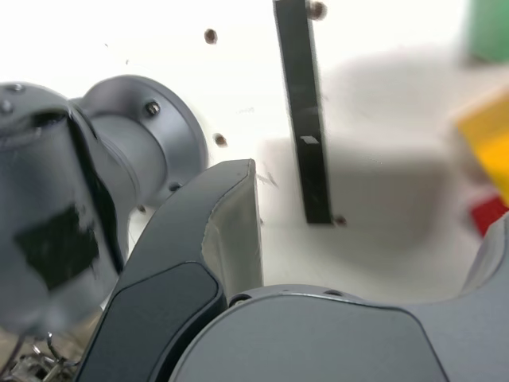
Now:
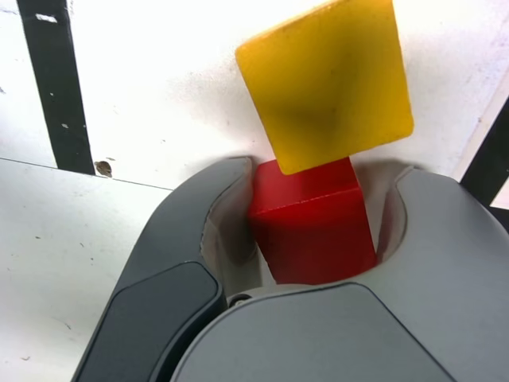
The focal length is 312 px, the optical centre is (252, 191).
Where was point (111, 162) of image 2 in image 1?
[346, 218]
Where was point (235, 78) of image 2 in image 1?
[445, 148]
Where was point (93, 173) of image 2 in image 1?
[333, 227]
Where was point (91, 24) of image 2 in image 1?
[340, 136]
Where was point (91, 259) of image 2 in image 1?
[325, 284]
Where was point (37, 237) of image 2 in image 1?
[286, 273]
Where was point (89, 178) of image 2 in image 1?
[329, 229]
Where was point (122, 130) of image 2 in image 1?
[357, 195]
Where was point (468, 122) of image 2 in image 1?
out of view
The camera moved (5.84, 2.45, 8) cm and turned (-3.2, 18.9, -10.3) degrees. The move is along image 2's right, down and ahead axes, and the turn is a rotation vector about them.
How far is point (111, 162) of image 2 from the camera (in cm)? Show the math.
Match in image 1: (346, 218)
Lens distortion: small
With the camera's turn undone = (346, 218) rotated by (3.2, -18.9, 10.3) degrees = (236, 206)
Disparity in x = 236 - 111 = 125 px
Pixels from centre = 236 - 252 = -16 px
Depth = (focal length * move right - pixels from centre * move ahead) / disparity = (312 * 5.84 - (-16) * 8) / 125 = (1822.08 - (-128)) / 125 = 1950.08 / 125 = 15.6 cm
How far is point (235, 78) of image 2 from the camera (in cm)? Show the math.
Match in image 1: (445, 148)
Lens distortion: small
With the camera's turn undone = (445, 148) rotated by (3.2, -18.9, 10.3) degrees = (329, 159)
Disparity in x = 329 - 235 = 94 px
Pixels from centre = 329 - 252 = 77 px
Depth = (focal length * move right - pixels from centre * move ahead) / disparity = (312 * 5.84 - 77 * 8) / 94 = (1822.08 - 616) / 94 = 1206.08 / 94 = 12.8 cm
